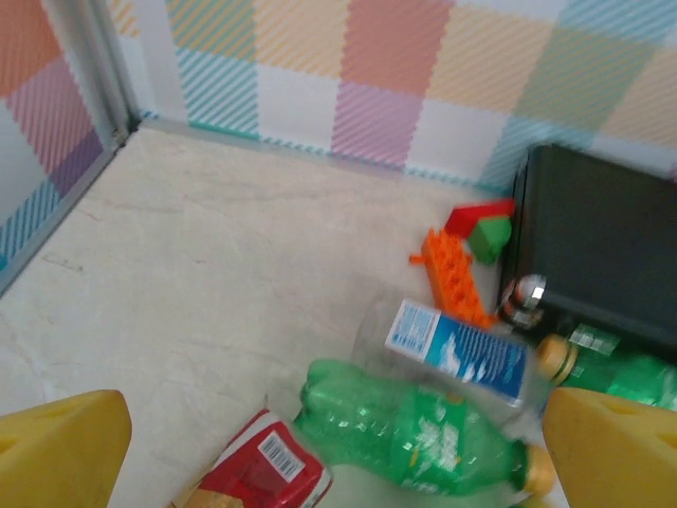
- How far does the camera sit from the surface at x=416, y=231 in cm?
- Estimated at 41.0 cm.
- If I'm looking through this camera, how far away is the surface at x=77, y=104 in cm?
- That's 44.1 cm.
- what is distance of the surface at x=300, y=419 to the camera
Use cm.
- It's 25.4 cm away.
- how much further back is the surface at x=581, y=306 compared to the green bottle located at x=413, y=434
Use cm.
- About 6.1 cm further away.
- I need to know: is the surface at x=504, y=319 over 60 cm from the camera?
- No
- Camera distance of the surface at x=202, y=183 in cm?
- I'd say 41.9 cm.
- Taking depth into account, what's the distance between the green bottle located at x=413, y=434 and the surface at x=300, y=419 in cm?
- 6.8 cm
